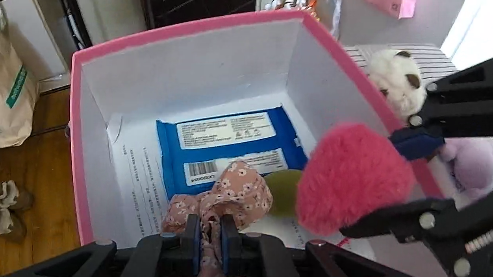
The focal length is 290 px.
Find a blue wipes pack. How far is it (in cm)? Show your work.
Pixel: (230, 146)
Opposite edges: (161, 159), (300, 143)
Size in pixels = √((300 - 161)² + (159 - 143)²) = 140 px
Actual size ≈ 12.5 cm
Depth = focal length × actual size / size in pixels = 290 × 12.5 / 140 = 25.9 cm
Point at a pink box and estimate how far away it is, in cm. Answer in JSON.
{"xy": [166, 32], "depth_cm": 20.7}
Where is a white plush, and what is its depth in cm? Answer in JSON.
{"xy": [395, 80], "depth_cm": 25.2}
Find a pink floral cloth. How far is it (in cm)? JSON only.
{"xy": [238, 190], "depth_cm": 15.5}
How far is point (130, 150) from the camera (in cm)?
26.7
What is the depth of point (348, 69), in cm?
19.3
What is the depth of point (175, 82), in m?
0.249
